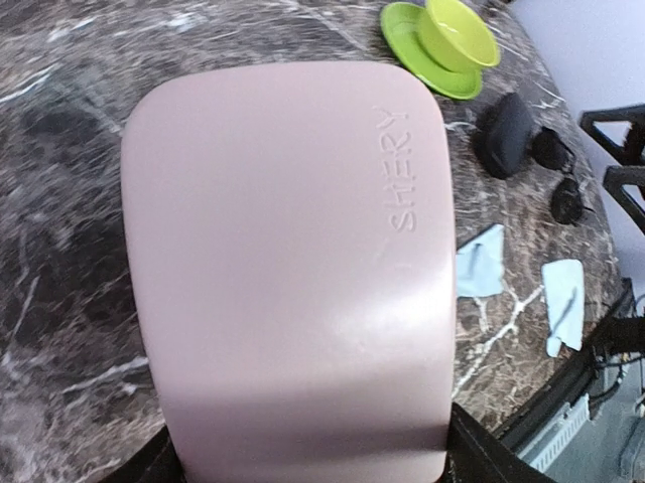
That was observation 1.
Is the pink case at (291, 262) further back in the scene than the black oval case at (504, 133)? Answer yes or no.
no
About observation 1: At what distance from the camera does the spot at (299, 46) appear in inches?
11.6 inches
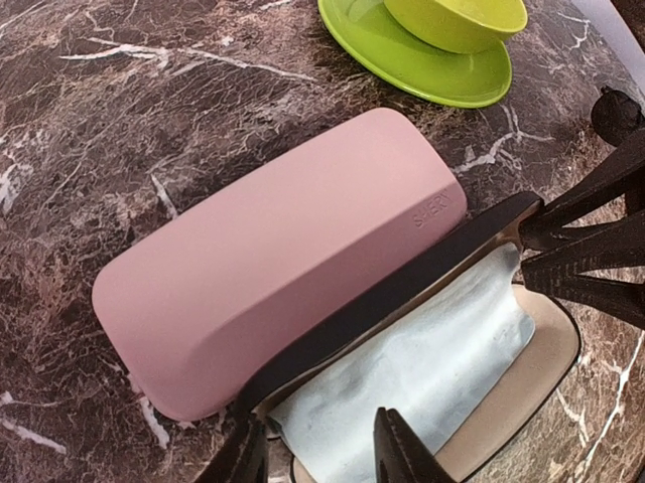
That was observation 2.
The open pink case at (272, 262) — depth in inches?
5.0 inches
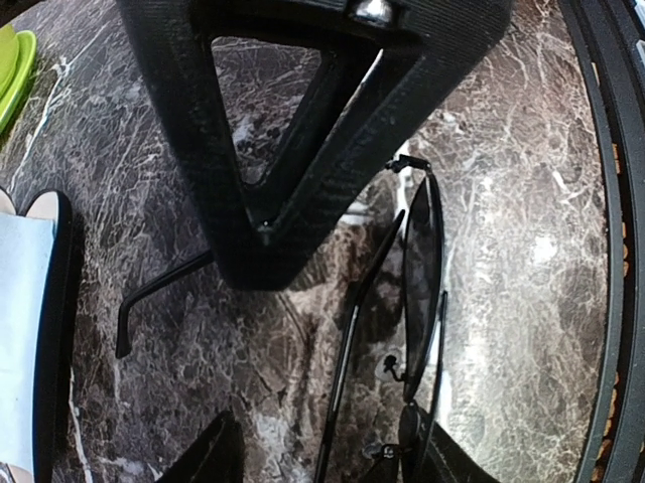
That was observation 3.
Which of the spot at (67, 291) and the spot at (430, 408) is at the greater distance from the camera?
the spot at (67, 291)
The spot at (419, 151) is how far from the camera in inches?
5.2 inches
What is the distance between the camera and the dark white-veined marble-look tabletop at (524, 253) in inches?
4.7 inches
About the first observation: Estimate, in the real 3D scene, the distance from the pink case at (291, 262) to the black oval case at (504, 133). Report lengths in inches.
14.8 inches
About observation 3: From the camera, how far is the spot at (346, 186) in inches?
2.6 inches
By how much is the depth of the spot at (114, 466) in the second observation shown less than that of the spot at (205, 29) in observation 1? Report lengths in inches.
5.5 inches
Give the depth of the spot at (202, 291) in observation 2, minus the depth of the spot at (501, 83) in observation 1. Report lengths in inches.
-12.4 inches
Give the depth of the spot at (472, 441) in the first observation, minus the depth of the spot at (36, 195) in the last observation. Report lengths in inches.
-3.6 inches
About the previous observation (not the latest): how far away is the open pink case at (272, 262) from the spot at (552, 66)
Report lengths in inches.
13.3 inches
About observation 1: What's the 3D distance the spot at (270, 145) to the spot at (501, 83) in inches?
20.6 inches
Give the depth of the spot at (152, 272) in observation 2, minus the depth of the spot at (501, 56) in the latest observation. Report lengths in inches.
-0.8 inches
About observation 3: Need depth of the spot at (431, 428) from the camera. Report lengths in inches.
3.0 inches
